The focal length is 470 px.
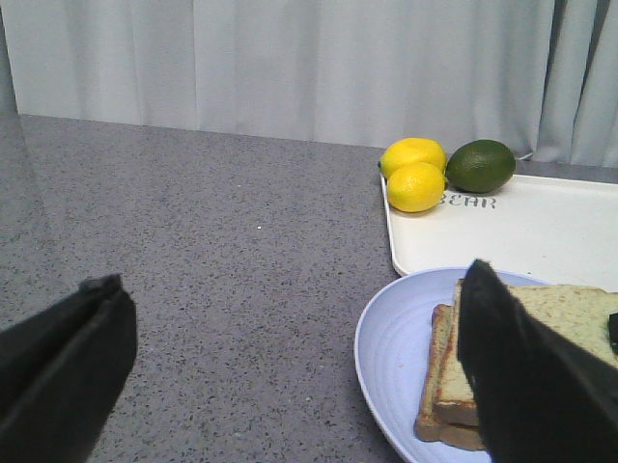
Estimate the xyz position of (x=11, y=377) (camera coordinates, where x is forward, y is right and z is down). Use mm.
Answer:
(64, -40, 23)

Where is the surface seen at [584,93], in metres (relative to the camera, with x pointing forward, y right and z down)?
(0.697, 0.401, -0.171)

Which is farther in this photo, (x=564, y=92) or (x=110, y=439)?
(x=564, y=92)

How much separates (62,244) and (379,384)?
1.077ft

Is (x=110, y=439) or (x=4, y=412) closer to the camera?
(x=4, y=412)

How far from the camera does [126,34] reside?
0.690 m

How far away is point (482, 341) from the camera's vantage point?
0.304 ft

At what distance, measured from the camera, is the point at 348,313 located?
398 mm

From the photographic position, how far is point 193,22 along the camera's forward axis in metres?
0.674

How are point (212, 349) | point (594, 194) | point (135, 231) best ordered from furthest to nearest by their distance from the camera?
1. point (594, 194)
2. point (135, 231)
3. point (212, 349)

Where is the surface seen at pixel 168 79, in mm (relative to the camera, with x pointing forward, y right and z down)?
(718, -213, -197)

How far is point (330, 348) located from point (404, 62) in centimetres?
47.5

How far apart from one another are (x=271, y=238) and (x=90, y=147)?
0.347 m

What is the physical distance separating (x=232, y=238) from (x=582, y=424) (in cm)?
43.6

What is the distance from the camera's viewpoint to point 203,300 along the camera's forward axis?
0.401 meters

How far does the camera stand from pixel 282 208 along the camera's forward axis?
21.70 inches

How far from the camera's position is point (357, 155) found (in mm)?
711

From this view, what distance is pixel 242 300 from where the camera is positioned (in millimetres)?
404

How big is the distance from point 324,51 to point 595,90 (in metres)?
0.394

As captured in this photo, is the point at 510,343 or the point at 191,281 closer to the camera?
the point at 510,343

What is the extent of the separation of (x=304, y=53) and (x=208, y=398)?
52.1cm

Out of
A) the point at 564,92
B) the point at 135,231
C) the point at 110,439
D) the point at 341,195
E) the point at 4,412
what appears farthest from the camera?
the point at 564,92

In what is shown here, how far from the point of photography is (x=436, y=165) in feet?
1.905
